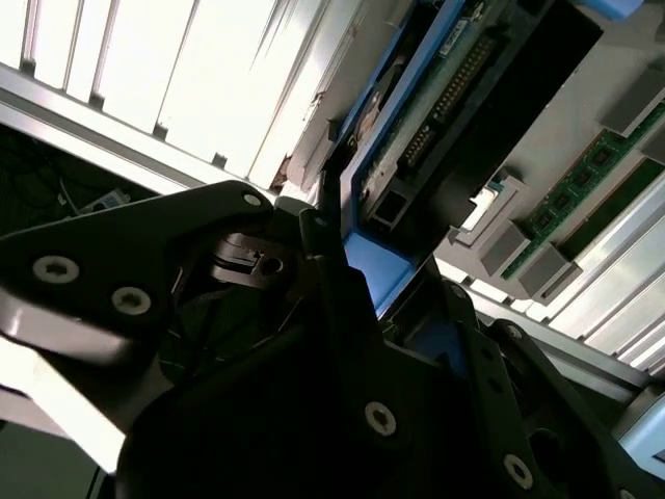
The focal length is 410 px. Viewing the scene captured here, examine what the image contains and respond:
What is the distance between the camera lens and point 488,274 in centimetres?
27.4

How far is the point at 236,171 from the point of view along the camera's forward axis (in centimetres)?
26.8

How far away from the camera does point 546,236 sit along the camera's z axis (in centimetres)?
25.2

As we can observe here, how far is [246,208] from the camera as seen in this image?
10.4cm

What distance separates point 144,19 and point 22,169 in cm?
118.8

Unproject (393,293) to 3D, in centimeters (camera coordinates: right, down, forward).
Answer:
(1.8, 1.3, 12.0)

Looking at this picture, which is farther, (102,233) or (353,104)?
(353,104)

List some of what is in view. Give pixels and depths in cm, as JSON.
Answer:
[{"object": "disk", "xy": [416, 125], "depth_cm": 10.8}]

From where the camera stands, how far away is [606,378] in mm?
367

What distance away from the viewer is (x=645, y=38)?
8.66 inches

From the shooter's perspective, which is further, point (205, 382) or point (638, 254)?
point (638, 254)

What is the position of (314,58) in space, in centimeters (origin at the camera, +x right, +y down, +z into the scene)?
(-1.0, -10.8, 23.3)

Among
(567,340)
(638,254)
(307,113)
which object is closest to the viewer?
(307,113)

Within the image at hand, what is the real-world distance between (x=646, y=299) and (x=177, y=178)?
0.363 m

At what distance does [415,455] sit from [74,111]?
0.274 meters

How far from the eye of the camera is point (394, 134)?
0.124 meters

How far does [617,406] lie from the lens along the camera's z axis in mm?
379
